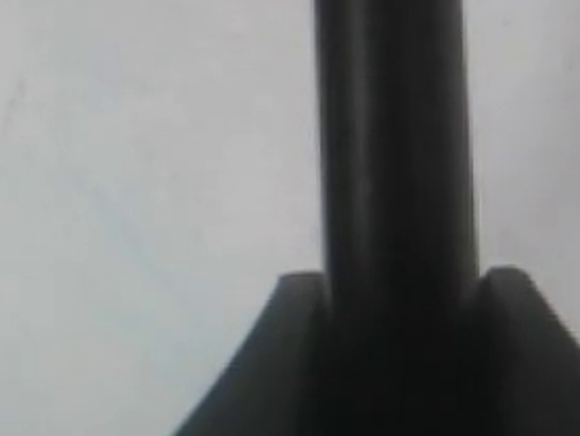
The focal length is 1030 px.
Point column 350, row 307 lies at roughly 10.6 centimeters from the camera.
Seen from the camera, point column 551, row 135 lies at a depth of 15.2 centimeters.
Point column 447, row 229 sits 10.4 centimeters from the camera.
The camera sees point column 558, row 116 at a depth of 15.1 centimeters.
Measured from the camera, point column 472, row 403 is 10.5 centimeters away.
The z-distance from the camera to point column 105, row 38 is 16.4 centimeters.
Measured point to point, point column 472, row 403 and point column 558, row 116 are 6.1 centimeters apart.
